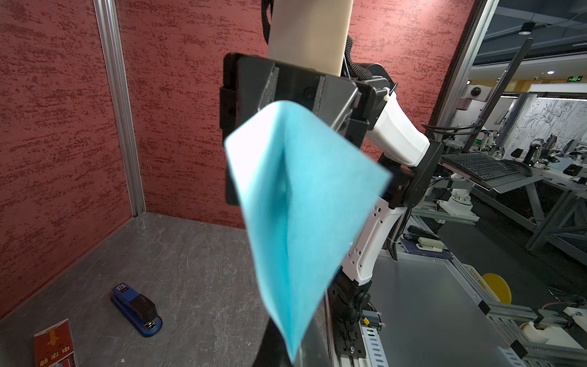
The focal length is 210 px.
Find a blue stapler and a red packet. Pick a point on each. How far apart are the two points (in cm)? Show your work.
Blue stapler: pixel (135, 306), depth: about 45.5 cm
Red packet: pixel (53, 344), depth: about 40.3 cm
Difference in the image plane: about 12.8 cm
Depth difference = 45.5 - 40.3 = 5.2 cm
Distance = sqrt(difference in the image plane^2 + depth difference^2) = sqrt(12.8^2 + 5.2^2) = 13.8 cm
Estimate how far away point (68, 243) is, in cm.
58.3
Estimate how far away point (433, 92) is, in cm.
64.0
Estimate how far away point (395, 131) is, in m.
0.30
